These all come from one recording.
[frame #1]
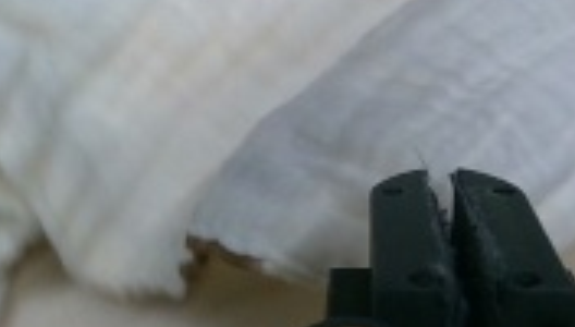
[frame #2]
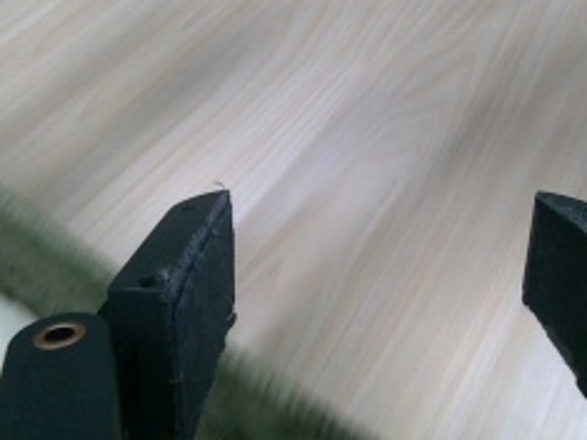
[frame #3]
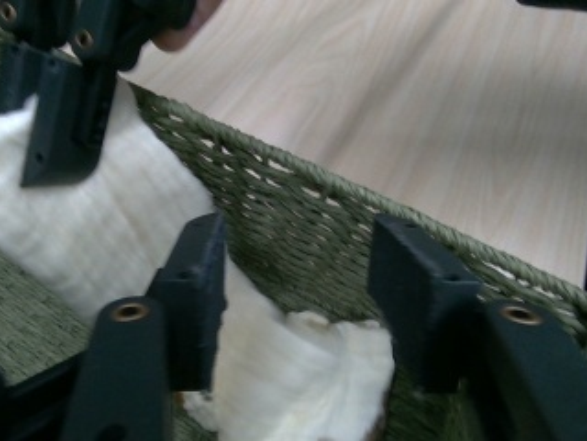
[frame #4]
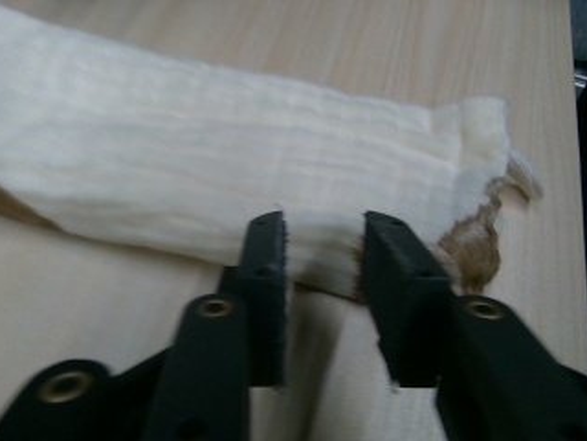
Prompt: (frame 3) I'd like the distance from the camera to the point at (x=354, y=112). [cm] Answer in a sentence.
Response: Measured from the camera, the point at (x=354, y=112) is 34.4 centimetres away.

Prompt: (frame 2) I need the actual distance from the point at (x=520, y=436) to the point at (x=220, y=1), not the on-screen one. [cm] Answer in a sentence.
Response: The Euclidean distance from the point at (x=520, y=436) to the point at (x=220, y=1) measures 35.0 centimetres.

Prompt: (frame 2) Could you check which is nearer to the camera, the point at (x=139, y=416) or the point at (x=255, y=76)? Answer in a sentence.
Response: The nearer to the camera, of the point at (x=139, y=416) and the point at (x=255, y=76), is the point at (x=139, y=416).

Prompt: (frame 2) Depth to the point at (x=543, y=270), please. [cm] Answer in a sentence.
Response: Relative to the camera, the point at (x=543, y=270) sits at a depth of 9.7 centimetres.

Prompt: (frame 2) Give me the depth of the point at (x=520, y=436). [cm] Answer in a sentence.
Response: The estimated depth of the point at (x=520, y=436) from the camera is 25.1 centimetres.

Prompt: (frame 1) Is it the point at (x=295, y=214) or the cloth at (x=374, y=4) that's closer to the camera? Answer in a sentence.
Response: Of the point at (x=295, y=214) and the cloth at (x=374, y=4), the camera is closer to the point at (x=295, y=214).

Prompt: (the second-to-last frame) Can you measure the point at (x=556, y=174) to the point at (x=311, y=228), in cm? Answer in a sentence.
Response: The distance from the point at (x=556, y=174) to the point at (x=311, y=228) is 25.3 centimetres.

